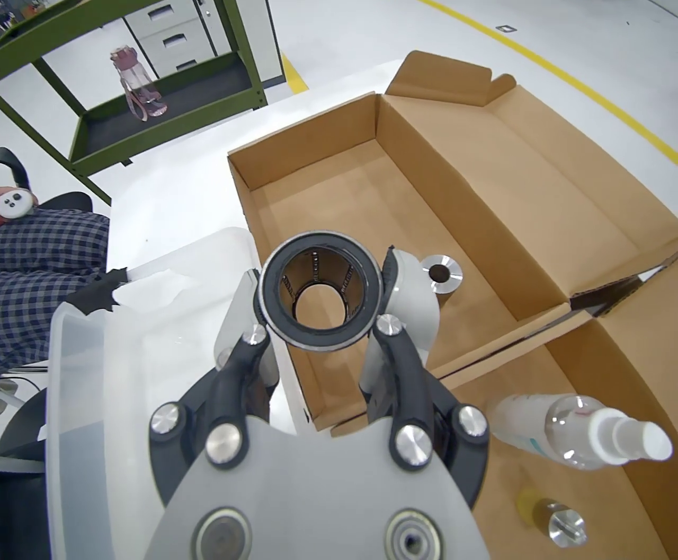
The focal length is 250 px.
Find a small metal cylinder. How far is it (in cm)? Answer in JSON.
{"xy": [443, 271], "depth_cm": 22.5}
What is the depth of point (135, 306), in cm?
25.5
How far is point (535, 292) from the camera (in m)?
0.205
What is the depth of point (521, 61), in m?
1.405
